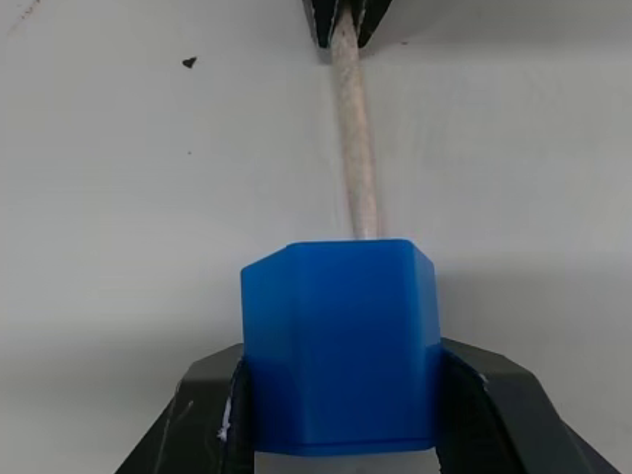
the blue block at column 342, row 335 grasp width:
30 millimeters
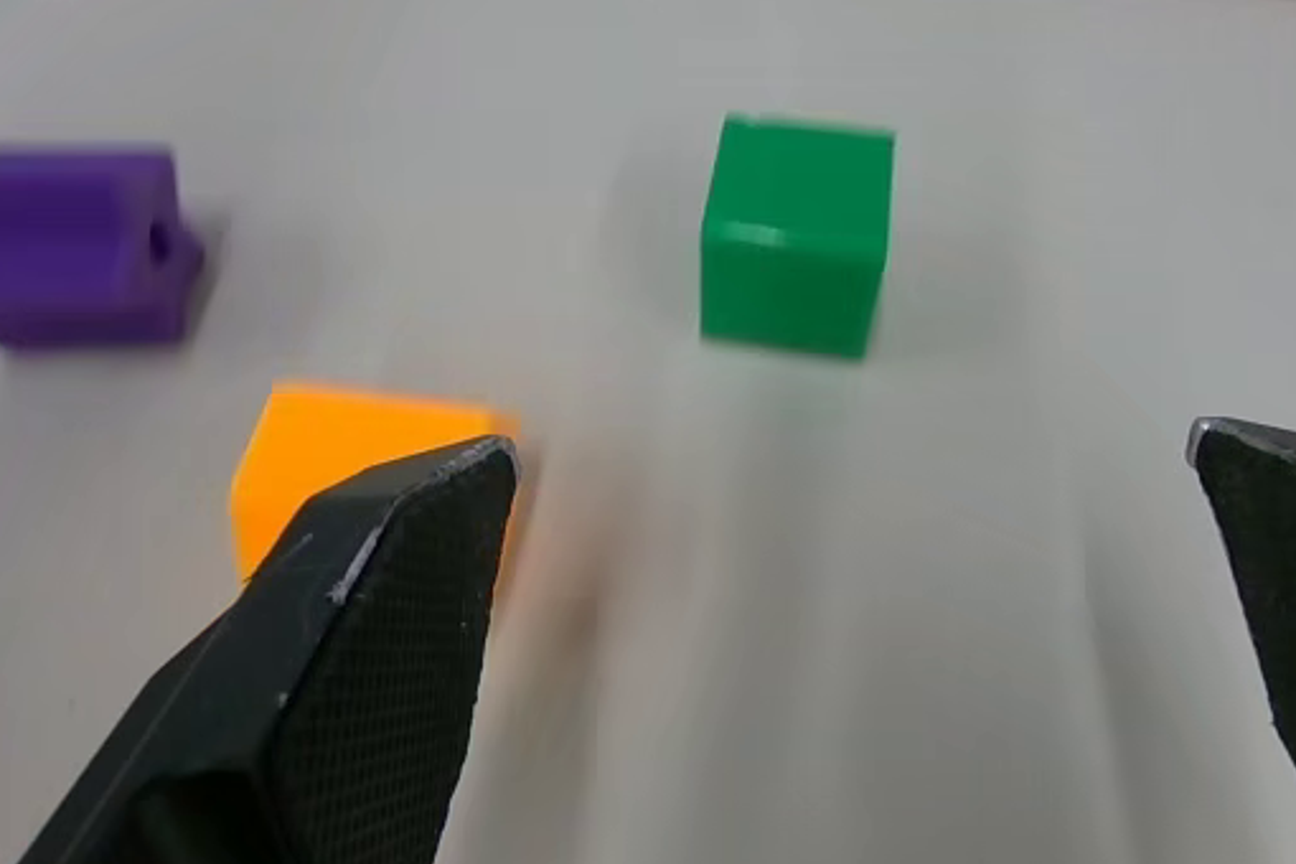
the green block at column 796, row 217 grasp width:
27 millimeters
